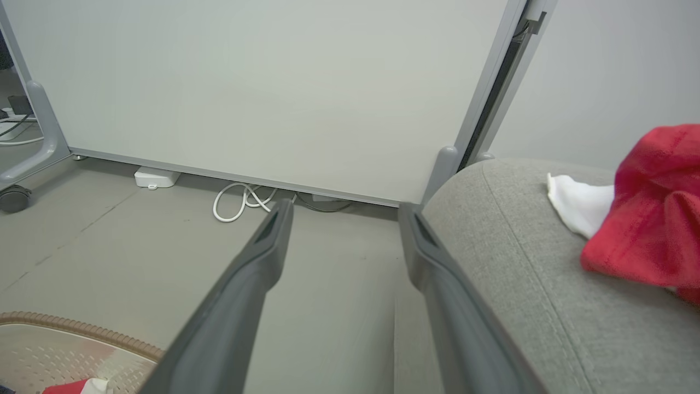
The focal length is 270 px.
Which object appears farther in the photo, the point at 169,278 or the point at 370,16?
the point at 169,278

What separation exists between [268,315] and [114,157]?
0.585m

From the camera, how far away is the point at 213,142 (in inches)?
24.25

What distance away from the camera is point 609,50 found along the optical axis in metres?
0.437

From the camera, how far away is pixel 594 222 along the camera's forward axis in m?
0.179

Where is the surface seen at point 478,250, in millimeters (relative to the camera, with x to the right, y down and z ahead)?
(105, 44, 213)

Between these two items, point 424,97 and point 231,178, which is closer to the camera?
point 424,97

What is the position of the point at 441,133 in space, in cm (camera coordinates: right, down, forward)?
(19.6, -12.8, 55.6)

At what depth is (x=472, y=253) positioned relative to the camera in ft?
0.709

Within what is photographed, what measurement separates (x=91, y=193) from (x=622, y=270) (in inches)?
36.81

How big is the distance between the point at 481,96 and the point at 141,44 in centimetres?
66.8

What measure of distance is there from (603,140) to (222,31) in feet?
2.558

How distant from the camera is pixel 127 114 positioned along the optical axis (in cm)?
59.4

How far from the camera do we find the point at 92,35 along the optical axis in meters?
0.502

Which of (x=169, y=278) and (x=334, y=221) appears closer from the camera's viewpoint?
(x=169, y=278)

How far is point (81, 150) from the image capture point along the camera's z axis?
0.663 meters

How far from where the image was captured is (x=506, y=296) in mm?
170

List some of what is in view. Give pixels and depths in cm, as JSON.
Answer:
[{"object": "grey floor", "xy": [109, 246], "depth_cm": 52.9}]
